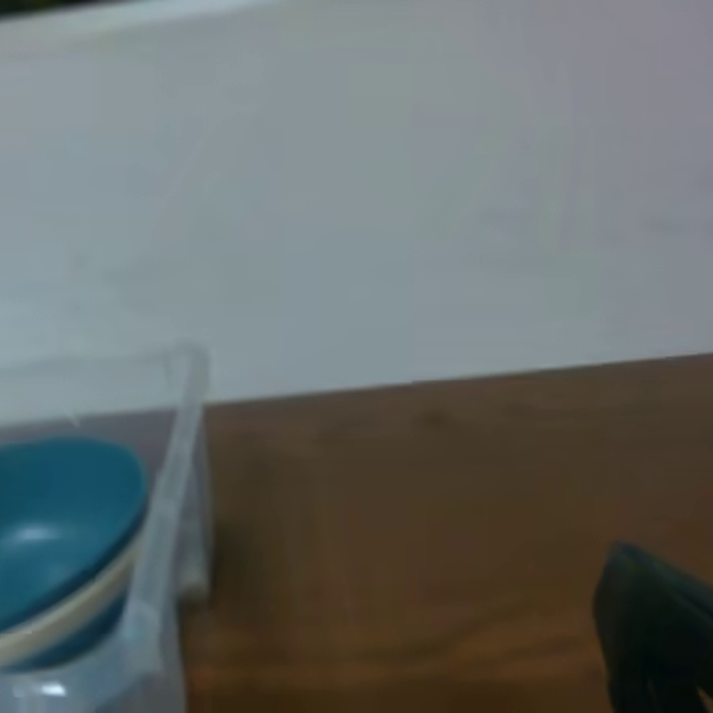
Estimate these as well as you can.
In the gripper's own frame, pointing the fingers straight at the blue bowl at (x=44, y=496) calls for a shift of 147 mm left and 173 mm down.
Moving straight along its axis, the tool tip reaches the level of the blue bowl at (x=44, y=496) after 251 mm.
